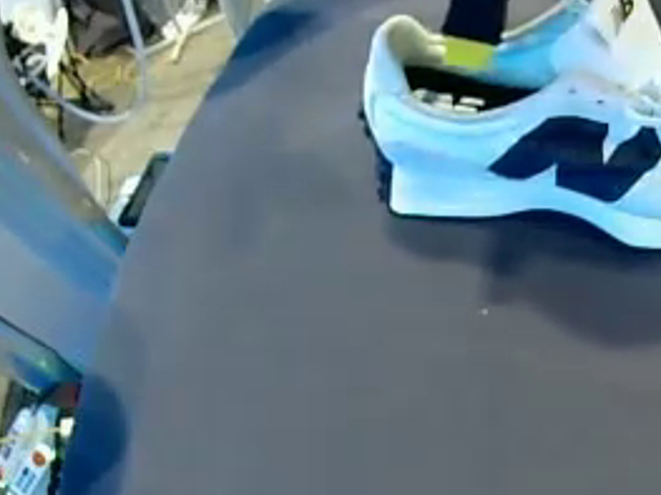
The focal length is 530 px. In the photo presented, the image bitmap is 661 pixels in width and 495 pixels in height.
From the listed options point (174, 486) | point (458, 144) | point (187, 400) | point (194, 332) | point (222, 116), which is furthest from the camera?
point (222, 116)

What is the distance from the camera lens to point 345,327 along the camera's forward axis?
325mm

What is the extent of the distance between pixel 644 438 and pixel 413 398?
13.1 cm

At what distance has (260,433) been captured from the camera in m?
0.308

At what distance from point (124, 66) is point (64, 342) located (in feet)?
6.879

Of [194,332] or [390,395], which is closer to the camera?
[390,395]

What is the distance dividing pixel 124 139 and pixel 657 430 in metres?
2.149

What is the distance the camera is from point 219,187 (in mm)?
438

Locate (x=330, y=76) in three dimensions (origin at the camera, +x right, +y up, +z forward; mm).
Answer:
(-8, 157, 473)

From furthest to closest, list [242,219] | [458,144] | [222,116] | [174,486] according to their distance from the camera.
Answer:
1. [222,116]
2. [242,219]
3. [174,486]
4. [458,144]

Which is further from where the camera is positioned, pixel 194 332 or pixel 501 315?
pixel 194 332

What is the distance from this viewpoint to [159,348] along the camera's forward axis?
371 mm

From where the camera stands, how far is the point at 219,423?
1.054ft

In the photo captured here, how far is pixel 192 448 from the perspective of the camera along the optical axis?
1.048 feet

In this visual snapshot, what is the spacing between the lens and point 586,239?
0.302 meters

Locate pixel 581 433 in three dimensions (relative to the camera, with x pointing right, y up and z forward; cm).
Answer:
(13.0, -9.7, 24.1)

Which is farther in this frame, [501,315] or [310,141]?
[310,141]

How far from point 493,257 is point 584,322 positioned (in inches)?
2.77

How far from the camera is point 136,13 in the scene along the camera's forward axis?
2384mm

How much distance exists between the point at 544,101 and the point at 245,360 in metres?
0.236

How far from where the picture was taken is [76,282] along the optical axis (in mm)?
714

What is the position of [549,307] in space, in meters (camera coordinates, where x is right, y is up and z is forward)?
(0.126, -0.033, 0.287)

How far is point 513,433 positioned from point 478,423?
0.79 inches
